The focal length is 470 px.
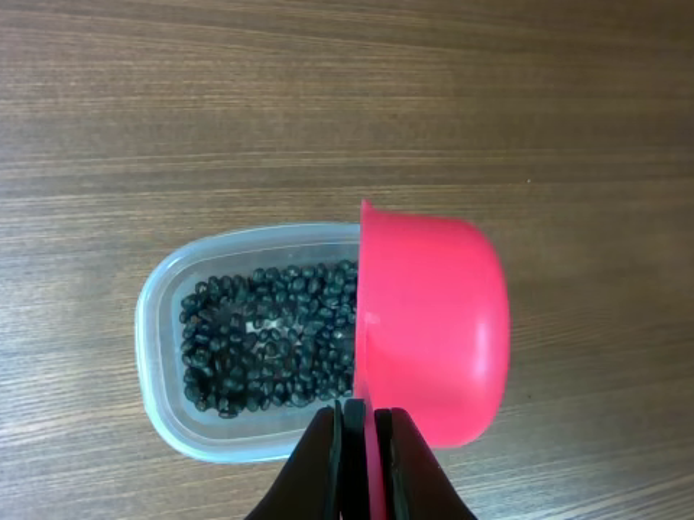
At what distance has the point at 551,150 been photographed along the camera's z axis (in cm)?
39.4

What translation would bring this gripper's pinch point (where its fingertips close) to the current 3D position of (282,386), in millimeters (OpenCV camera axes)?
(-44, 46, 205)

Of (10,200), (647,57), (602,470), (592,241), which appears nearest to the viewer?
(10,200)

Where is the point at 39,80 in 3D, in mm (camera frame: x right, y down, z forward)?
(-207, -122, 321)

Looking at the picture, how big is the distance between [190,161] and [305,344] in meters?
0.152

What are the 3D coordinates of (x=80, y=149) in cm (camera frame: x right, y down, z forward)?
(-17.9, -7.4, 31.9)

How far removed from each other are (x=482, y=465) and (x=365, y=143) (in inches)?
10.06

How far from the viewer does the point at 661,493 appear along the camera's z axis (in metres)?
0.363

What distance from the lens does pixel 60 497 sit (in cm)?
28.4

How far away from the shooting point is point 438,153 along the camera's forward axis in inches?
14.64

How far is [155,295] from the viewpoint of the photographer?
9.65 inches

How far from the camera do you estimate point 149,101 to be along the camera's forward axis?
1.094 feet

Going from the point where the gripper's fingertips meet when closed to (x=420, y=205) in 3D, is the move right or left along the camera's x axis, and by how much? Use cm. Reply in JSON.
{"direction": "right", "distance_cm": 5.4}

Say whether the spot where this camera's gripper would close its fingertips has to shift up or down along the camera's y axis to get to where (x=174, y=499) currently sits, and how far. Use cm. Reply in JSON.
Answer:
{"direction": "down", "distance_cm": 11.5}

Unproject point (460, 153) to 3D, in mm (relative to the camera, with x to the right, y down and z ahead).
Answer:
(92, -86, 376)

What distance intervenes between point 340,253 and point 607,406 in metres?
0.255

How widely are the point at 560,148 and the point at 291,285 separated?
26.2 cm

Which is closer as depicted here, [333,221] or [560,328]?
[333,221]

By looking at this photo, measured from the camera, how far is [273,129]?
0.348 metres

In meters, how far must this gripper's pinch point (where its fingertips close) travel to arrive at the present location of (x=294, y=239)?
0.178

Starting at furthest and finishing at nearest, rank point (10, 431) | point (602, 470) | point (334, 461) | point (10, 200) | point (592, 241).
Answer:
point (592, 241) > point (602, 470) > point (10, 200) > point (10, 431) > point (334, 461)

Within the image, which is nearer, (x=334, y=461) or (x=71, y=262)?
(x=334, y=461)

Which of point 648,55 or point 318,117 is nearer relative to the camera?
point 318,117

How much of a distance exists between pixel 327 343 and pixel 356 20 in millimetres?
258

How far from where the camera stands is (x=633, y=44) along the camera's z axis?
43.2 centimetres

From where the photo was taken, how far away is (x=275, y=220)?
337 millimetres

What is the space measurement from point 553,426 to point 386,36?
0.337m
